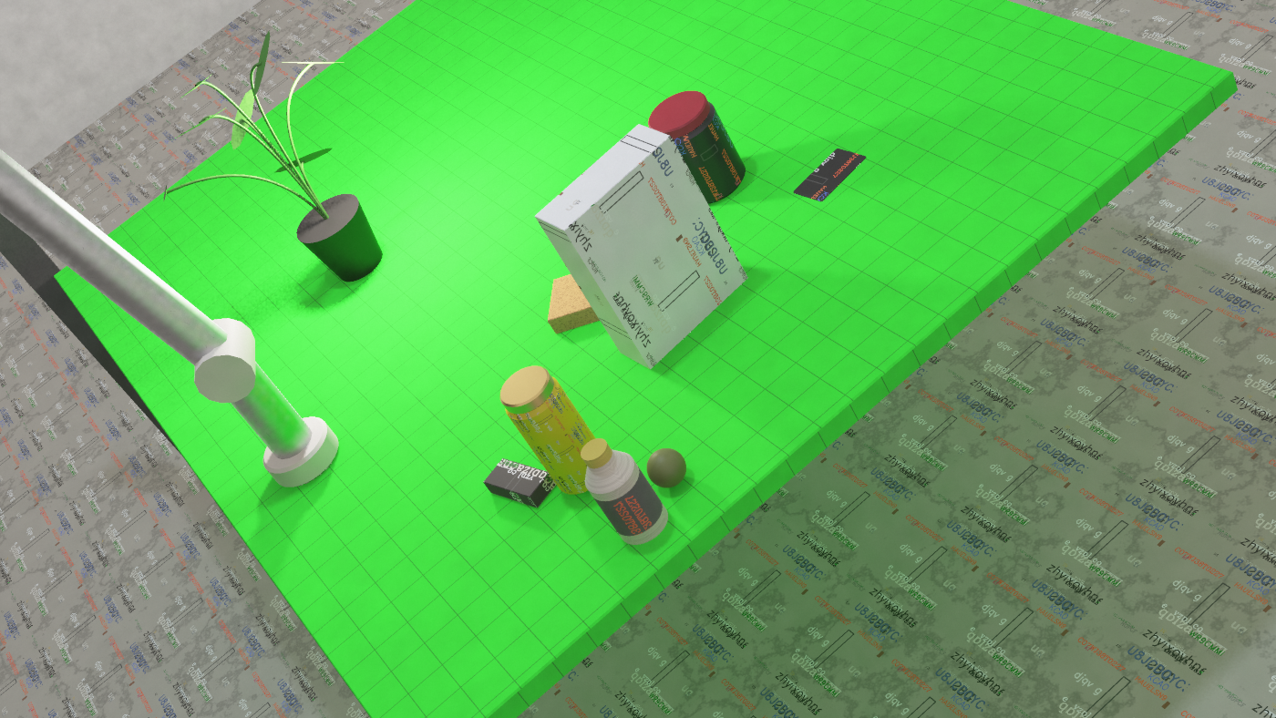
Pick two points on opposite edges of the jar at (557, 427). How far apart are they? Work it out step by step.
Physical size ≈ 6.3 cm
Opposite edges: (529, 446), (578, 414)
Size in the image = sqrt((578 - 529)^2 + (446 - 414)^2) = 59 px
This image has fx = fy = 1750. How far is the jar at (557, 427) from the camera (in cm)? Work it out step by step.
Depth = focal length * physical size / size in the image = 1750 * 6.3 / 59 = 186.9 cm
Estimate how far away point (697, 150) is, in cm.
217.6
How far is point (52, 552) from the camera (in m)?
3.511
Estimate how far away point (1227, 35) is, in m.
3.036
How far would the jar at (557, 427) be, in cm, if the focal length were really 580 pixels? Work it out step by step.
Depth = focal length * physical size / size in the image = 580 * 6.3 / 59 = 61.9 cm
